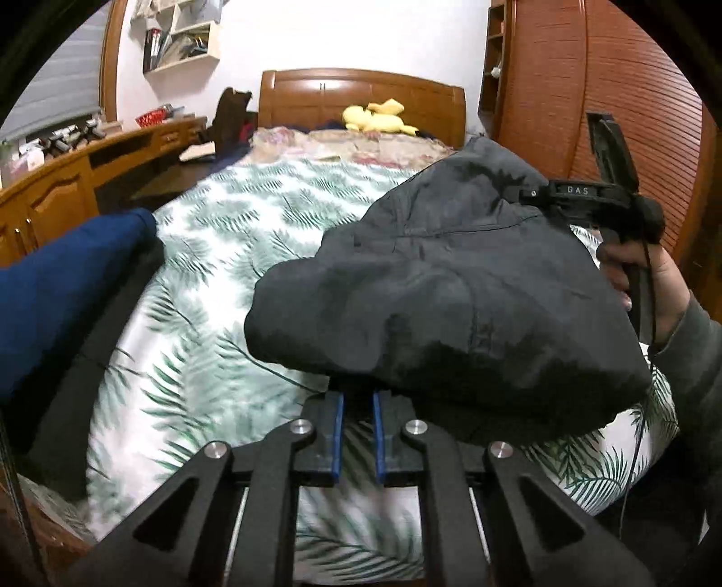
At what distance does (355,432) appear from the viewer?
160mm

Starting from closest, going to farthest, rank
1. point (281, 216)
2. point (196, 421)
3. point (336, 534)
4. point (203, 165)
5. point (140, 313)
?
point (336, 534) < point (196, 421) < point (140, 313) < point (281, 216) < point (203, 165)

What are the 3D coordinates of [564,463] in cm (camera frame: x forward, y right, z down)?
(14.3, 15.9, 12.6)

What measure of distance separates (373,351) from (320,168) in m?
0.811

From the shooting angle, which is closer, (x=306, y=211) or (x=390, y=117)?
(x=306, y=211)

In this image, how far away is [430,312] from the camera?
0.115m

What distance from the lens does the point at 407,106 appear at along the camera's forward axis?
60.62 inches

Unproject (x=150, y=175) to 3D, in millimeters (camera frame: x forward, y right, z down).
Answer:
(1043, -1101, -659)

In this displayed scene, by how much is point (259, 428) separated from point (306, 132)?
1.656 m

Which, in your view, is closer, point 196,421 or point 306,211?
point 196,421

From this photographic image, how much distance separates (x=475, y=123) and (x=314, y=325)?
7.675 ft

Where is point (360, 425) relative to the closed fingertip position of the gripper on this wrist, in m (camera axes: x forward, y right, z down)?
(0.033, 0.001, 0.044)

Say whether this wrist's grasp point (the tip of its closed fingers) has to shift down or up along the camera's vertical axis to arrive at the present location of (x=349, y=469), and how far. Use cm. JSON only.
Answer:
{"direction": "down", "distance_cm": 6.3}

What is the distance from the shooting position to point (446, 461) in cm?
6.4

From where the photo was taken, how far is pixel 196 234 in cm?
40.8

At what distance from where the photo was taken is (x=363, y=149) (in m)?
1.316

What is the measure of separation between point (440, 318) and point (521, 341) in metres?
0.042

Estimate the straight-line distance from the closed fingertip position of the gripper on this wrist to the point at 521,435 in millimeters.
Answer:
126

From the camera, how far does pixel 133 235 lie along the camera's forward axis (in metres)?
0.230

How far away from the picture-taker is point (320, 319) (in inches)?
4.76

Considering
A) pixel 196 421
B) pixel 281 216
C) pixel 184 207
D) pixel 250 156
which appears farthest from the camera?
pixel 250 156

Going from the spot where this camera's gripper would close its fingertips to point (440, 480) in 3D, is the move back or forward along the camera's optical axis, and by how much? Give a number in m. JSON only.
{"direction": "back", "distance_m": 0.073}

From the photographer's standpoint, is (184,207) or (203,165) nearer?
(184,207)

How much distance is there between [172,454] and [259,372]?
95 mm

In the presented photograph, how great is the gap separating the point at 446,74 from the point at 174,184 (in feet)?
6.359

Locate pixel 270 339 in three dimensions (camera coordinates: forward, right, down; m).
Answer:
(0.122, -0.041, 0.018)

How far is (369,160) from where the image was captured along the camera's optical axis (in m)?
1.024
